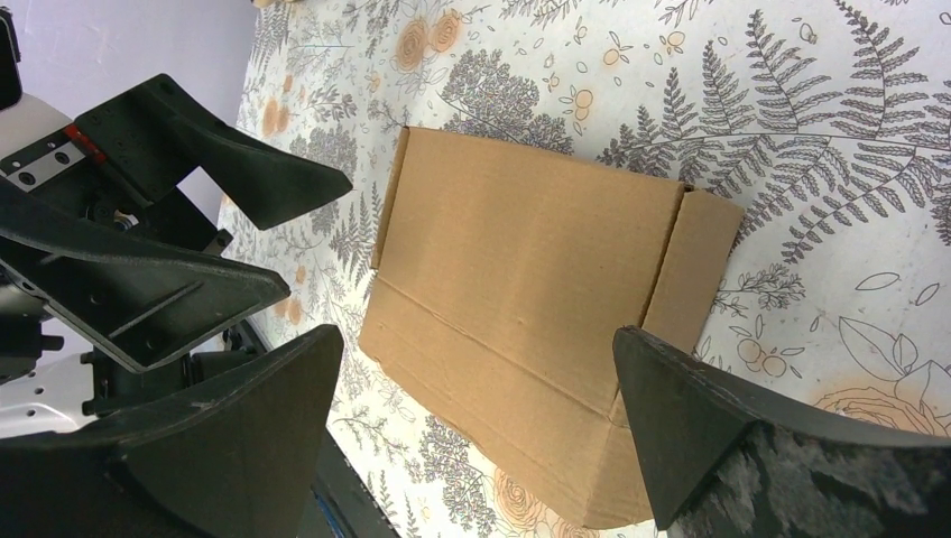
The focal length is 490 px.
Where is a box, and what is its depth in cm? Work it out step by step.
Position in the image: (546, 247)
Endpoints: (486, 456), (576, 159)
Size in pixels = √((576 - 486)² + (456 - 159)²) = 310 px
True size ≈ 13.9 cm
Depth = focal length × true size / size in pixels = 490 × 13.9 / 310 = 22.0 cm
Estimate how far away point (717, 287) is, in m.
0.202
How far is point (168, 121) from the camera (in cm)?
26.7
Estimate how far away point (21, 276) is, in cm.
18.9
